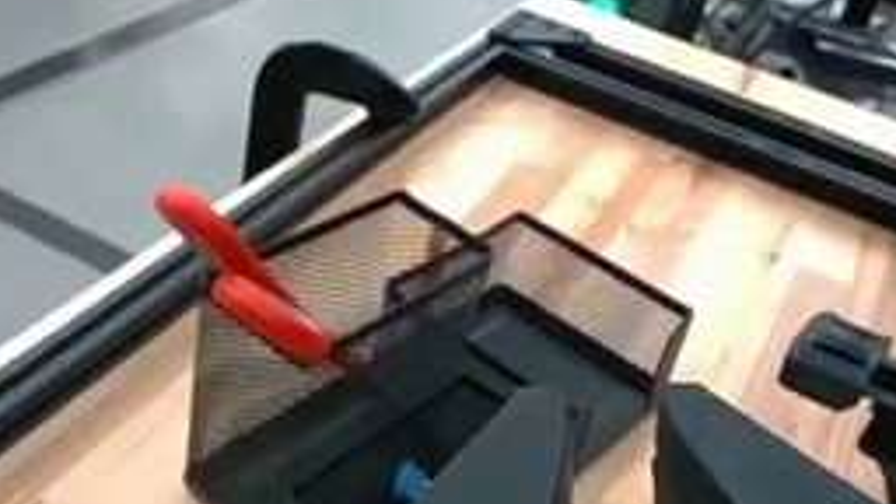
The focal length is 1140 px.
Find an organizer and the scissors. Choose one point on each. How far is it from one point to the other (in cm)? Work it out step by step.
Organizer: at (302, 467), depth ≈ 44.6 cm
Scissors: at (250, 292), depth ≈ 33.4 cm
Difference in the image plane ≈ 7.3 cm
Depth difference = 44.6 − 33.4 = 11.2 cm
Straight-line distance = √(difference in the image plane² + depth difference²) = √(7.3² + 11.2²) = 13.4 cm
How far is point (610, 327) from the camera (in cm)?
54.8
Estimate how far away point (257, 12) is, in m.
2.81
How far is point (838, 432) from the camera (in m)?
0.56
